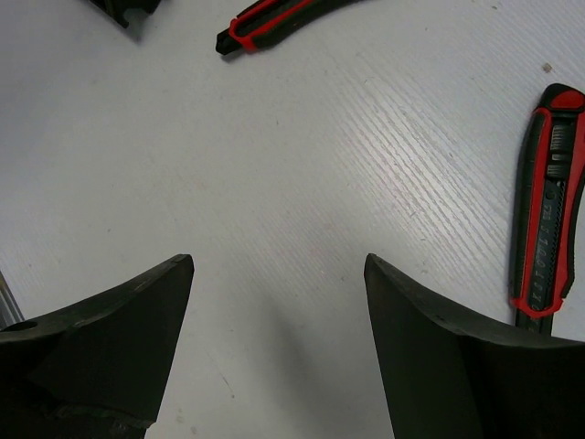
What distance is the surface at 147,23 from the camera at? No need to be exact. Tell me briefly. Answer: The surface at 147,23 sits 13 in from the camera.
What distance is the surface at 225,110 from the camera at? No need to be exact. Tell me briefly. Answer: The surface at 225,110 sits 12 in from the camera.
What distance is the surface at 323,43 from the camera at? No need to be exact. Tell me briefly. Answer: The surface at 323,43 sits 11 in from the camera.
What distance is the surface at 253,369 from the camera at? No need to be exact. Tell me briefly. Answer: The surface at 253,369 sits 11 in from the camera.
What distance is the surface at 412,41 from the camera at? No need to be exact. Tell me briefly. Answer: The surface at 412,41 sits 10 in from the camera.
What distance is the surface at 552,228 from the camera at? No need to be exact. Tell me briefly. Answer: The surface at 552,228 sits 9 in from the camera.
